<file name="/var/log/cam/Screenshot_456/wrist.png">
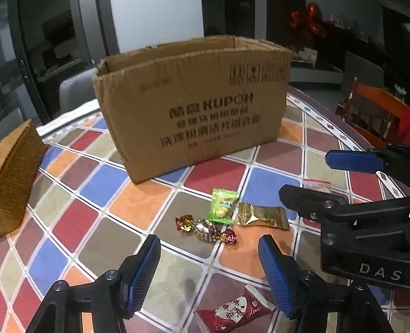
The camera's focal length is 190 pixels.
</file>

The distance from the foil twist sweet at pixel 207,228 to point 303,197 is 0.101 meters.
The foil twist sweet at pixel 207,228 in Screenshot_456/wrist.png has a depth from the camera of 0.175 meters.
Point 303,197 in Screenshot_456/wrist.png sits 0.104 meters from the camera.
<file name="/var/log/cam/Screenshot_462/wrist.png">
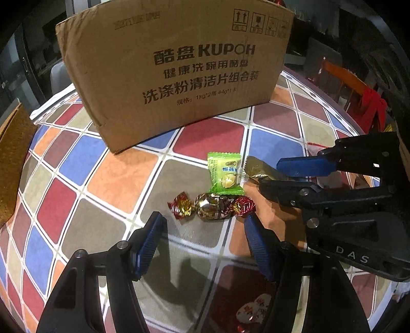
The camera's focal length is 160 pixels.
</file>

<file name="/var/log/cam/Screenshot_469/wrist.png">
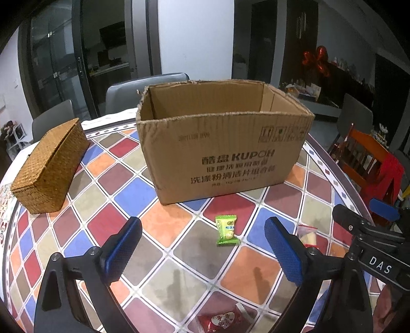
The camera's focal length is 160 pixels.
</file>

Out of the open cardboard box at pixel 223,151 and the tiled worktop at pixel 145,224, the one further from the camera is the tiled worktop.
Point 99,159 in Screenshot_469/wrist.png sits 0.330 meters from the camera.
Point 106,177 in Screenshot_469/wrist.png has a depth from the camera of 0.290 meters.
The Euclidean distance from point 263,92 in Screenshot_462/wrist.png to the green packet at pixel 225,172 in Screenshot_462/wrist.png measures 0.137 meters.
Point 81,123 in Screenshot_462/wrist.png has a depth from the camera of 0.192 meters.
